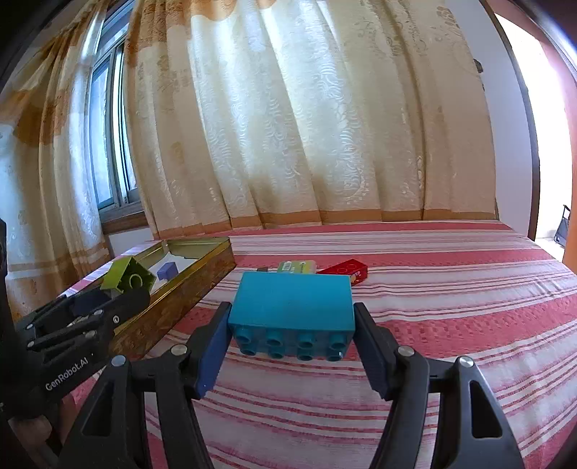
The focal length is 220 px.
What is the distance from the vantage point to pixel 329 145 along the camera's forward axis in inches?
18.47

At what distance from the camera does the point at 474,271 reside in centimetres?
24.7

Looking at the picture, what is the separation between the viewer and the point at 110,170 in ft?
2.47

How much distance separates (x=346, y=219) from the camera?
539mm

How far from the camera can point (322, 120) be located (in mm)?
449

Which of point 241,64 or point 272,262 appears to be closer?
point 272,262

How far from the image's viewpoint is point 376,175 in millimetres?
482

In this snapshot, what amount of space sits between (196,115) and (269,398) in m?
0.63

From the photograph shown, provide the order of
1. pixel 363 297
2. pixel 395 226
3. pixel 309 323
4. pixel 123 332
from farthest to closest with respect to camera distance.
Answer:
pixel 395 226 > pixel 363 297 > pixel 123 332 > pixel 309 323

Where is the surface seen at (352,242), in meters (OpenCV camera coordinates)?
(0.120, -0.012, 0.422)

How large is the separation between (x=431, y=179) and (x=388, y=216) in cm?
14.8

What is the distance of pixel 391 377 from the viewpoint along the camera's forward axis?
62mm

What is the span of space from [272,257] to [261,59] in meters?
0.48

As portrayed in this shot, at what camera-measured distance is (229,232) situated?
1.964ft

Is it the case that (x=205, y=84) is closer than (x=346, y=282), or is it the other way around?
(x=346, y=282)

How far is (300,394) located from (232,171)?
51.7 cm

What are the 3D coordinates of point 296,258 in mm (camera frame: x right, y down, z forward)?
(9, 18, 390)
